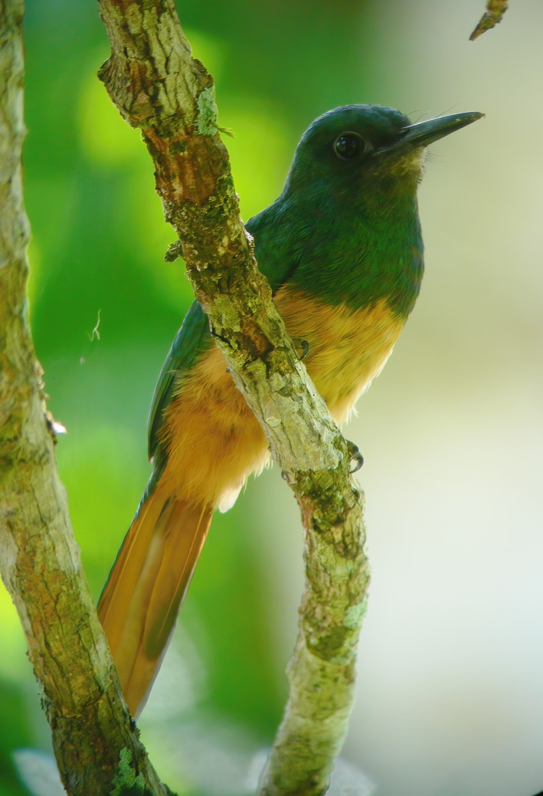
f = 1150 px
[INFO] width of the bird: 5 cm
[INFO] depth to the bird: 30 cm
